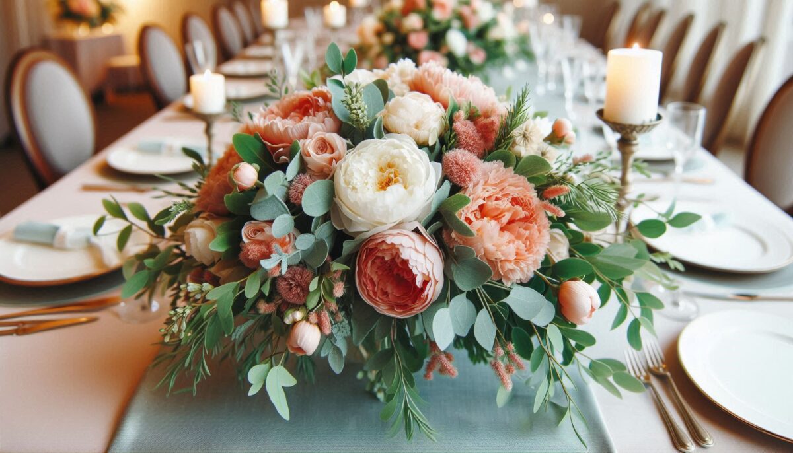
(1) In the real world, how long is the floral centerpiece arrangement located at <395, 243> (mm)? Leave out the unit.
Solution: 611
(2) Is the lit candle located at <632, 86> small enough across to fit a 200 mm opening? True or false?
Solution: True.
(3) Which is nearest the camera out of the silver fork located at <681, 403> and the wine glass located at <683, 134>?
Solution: silver fork
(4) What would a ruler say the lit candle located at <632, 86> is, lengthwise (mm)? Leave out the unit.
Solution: 100
